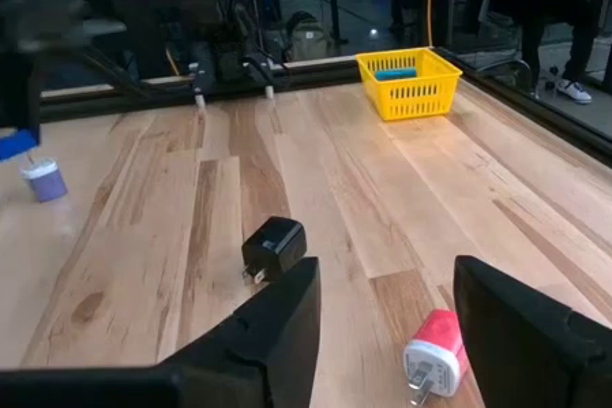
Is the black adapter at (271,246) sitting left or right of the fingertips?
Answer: left
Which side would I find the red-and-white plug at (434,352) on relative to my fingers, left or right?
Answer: right
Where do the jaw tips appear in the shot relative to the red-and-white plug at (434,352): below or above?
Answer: above
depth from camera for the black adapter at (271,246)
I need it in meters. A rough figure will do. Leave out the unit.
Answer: 0.31
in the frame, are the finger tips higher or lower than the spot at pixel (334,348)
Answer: higher
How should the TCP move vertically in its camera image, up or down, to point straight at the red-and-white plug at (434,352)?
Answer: down
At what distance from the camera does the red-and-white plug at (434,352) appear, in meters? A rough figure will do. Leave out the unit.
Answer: 0.22
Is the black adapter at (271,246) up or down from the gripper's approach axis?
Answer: down
